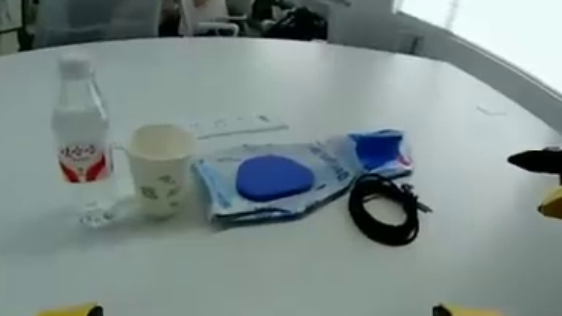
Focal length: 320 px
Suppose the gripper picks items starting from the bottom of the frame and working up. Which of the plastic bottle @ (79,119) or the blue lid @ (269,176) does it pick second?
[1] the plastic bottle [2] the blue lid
[1] the plastic bottle
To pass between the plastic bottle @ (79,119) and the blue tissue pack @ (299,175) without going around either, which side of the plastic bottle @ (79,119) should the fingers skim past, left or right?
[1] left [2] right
[2] right
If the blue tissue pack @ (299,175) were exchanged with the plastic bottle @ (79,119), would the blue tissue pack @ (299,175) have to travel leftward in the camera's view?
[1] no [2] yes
[2] yes
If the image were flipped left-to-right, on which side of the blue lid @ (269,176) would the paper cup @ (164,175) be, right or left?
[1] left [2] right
[2] right
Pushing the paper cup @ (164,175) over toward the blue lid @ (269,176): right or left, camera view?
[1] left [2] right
[2] right
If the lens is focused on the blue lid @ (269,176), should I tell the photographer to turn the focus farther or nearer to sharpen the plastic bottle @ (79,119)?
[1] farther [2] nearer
[2] nearer
